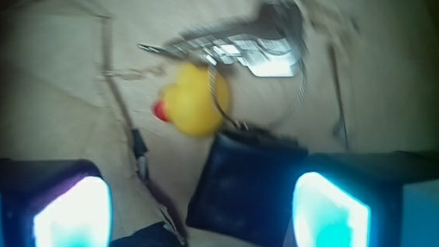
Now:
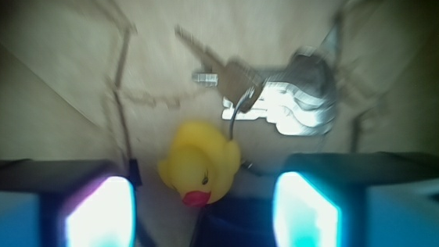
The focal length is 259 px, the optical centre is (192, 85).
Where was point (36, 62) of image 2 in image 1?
[36, 66]
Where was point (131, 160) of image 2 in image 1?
[132, 130]
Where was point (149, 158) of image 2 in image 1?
[149, 124]
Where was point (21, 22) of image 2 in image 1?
[17, 35]
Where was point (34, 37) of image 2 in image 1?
[30, 45]
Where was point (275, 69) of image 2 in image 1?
[241, 21]
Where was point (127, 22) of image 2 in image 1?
[103, 11]
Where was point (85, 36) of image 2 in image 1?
[71, 32]
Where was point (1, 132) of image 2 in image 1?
[21, 133]
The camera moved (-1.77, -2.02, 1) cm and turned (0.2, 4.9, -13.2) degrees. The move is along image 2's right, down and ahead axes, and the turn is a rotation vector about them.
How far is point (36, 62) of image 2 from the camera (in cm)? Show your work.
Same point in image 1: (36, 66)
Lens distortion: too large to triangulate
Estimated depth ≈ 12.3 cm
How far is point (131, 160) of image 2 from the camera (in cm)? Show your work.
Same point in image 1: (132, 130)
Lens distortion: small
Without the rotation = (132, 130) rotated by (-0.2, -4.9, 13.2) degrees = (99, 114)
Shift in y = 114 − 160 = -46 px
Pixels from centre = 114 − 85 = 29 px
Depth = (focal length × move down − pixels from centre × move ahead) / shift = (259 × (-2.02) − 29 × 1) / (-46) = (-523.18 − 29) / (-46) = -552.18 / (-46) = 12.0 cm
